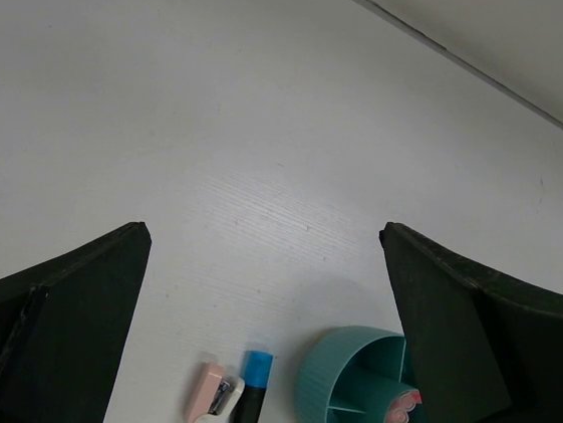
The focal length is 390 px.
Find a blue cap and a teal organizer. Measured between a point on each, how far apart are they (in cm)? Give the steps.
Blue cap: pixel (259, 362), depth ≈ 40.5 cm
Teal organizer: pixel (356, 370), depth ≈ 40.6 cm
Offset in the image plane ≈ 10.2 cm
Depth offset = 40.6 - 40.5 = 0.1 cm
Straight-line distance = √(offset in the image plane² + depth offset²) = √(10.2² + 0.1²) = 10.2 cm
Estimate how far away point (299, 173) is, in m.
0.48
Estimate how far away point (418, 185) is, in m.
0.54
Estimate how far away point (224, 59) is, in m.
0.47
